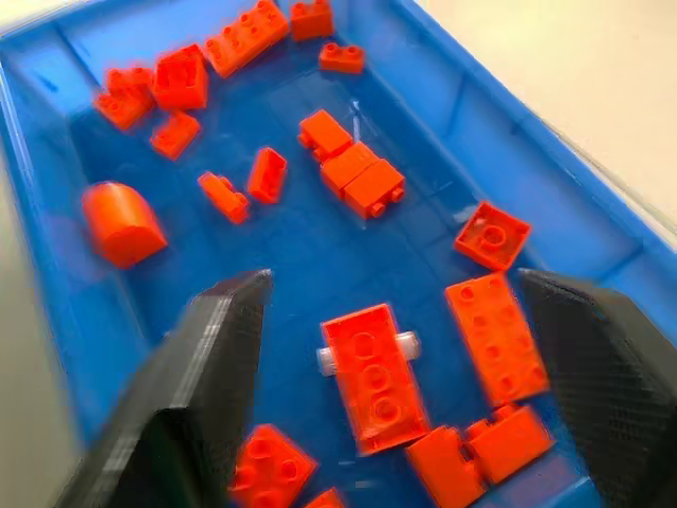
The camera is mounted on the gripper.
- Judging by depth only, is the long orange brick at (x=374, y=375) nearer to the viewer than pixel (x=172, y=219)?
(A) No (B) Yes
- B
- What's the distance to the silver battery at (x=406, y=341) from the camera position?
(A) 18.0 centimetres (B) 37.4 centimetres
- A
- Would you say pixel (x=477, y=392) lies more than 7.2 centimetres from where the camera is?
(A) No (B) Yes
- B
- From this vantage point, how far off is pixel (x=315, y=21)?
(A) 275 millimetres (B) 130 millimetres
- A
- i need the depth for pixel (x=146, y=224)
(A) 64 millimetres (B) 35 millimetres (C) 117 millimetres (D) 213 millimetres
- D
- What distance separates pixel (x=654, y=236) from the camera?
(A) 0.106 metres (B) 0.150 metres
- B
